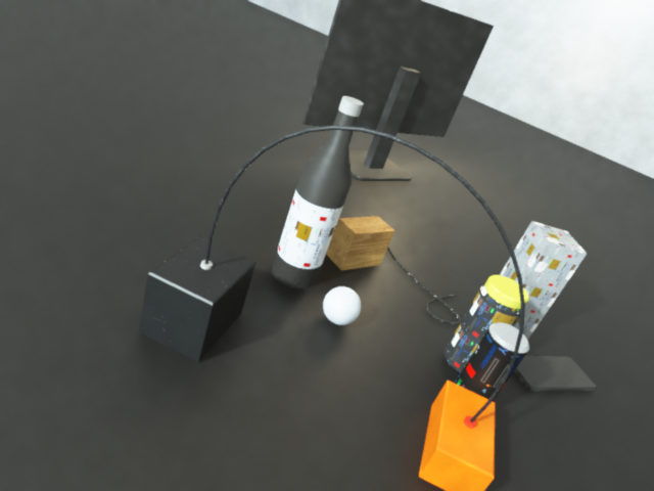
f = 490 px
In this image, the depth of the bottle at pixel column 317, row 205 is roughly 71.7 cm.
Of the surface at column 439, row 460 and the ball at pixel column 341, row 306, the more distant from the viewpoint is the ball at pixel column 341, row 306.
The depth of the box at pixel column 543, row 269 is 78.7 cm.
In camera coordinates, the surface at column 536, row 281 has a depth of 79.9 cm.
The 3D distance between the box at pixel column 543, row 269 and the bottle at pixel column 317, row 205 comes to 37.8 cm.
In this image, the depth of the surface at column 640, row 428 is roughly 76.3 cm.
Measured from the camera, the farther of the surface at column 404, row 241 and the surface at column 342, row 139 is the surface at column 404, row 241.
